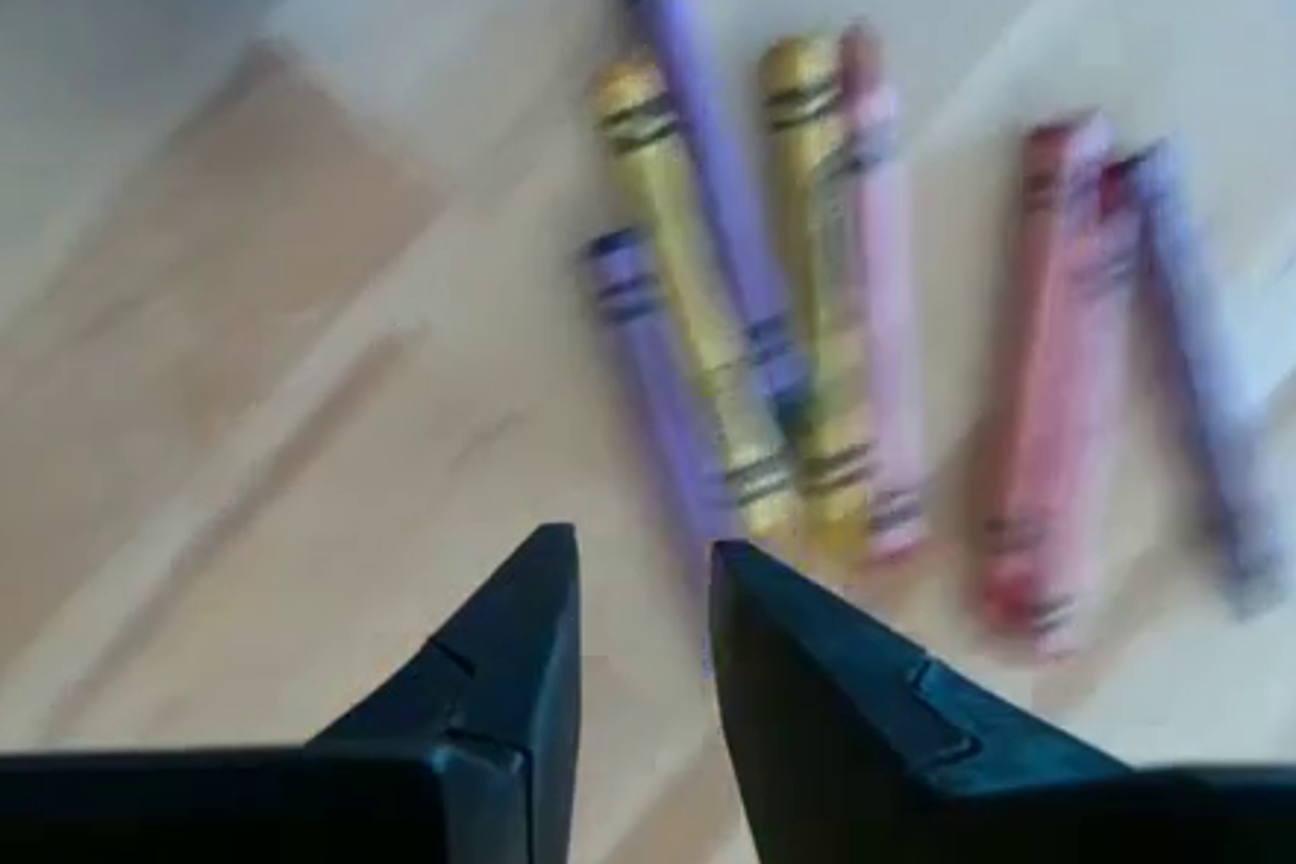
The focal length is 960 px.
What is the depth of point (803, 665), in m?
0.076
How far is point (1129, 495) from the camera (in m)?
0.178
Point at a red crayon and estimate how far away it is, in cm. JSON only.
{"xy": [1068, 145], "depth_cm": 16.5}
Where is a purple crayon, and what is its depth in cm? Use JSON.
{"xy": [1218, 433], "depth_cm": 17.5}
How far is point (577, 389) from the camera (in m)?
0.160
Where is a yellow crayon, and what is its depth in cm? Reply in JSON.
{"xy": [630, 98], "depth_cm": 15.1}
